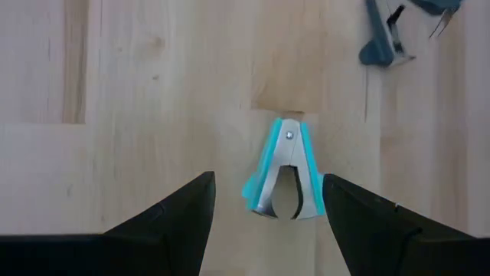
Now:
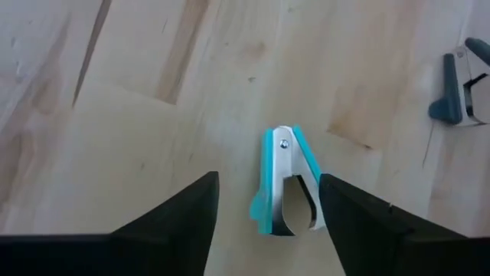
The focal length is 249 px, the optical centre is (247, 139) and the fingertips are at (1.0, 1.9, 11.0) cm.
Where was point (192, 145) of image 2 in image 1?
[113, 156]
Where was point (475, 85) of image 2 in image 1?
[399, 19]
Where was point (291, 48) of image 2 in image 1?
[190, 34]
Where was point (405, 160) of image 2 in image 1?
[344, 115]
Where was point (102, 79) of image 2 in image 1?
[3, 122]
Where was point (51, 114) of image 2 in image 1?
out of view
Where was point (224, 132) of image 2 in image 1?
[142, 135]
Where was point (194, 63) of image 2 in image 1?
[91, 78]
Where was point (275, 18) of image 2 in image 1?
[165, 7]
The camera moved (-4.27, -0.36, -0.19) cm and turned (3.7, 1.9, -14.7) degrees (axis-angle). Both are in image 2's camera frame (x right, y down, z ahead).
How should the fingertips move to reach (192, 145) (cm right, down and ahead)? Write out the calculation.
In image 1: (113, 156)
Lens distortion: small
With the camera's turn undone = (113, 156) rotated by (-3.7, -1.9, 14.7) degrees = (100, 136)
Parallax in x = 100 - 192 = -92 px
Pixels from centre = 100 - 247 = -147 px
Depth = (focal length * move right - pixels from centre * move ahead) / parallax = (249 * (-4.27) - (-147) * (-0.19)) / (-92) = (-1063.23 - 27.93) / (-92) = -1091.16 / (-92) = 11.9 cm
Right of the camera = (x - centre x) * depth / focal length = (192 - 247) * 11.9 / 249 = -2.6 cm
Down from the camera = (y - centre y) * depth / focal length = (145 - 139) * 11.9 / 249 = 0.3 cm
From the fingertips = (right, down, depth) - fingertips = (-2.6, 0.3, 11.9) - (1.0, 1.9, 11.0) = (-3.6, -1.6, 0.9) cm
Would closing now pinch that exact spot? maybe
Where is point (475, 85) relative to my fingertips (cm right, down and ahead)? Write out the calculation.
In image 1: (399, 19)
Lens distortion: small
With the camera's turn undone = (399, 19) rotated by (-3.7, -1.9, 14.7) degrees = (407, 79)
Parallax in x = 407 - 475 = -68 px
Pixels from centre = 407 - 247 = 160 px
Depth = (focal length * move right - pixels from centre * move ahead) / parallax = (249 * (-4.27) - 160 * (-0.19)) / (-68) = (-1063.23 - (-30.4)) / (-68) = -1032.83 / (-68) = 15.2 cm
Right of the camera ~ 14.2 cm
Down from the camera ~ -3.3 cm
From the fingertips = (right, down, depth) - fingertips = (14.2, -3.3, 15.2) - (1.0, 1.9, 11.0) = (13.2, -5.2, 4.2) cm
Would closing now pinch that exact spot? no
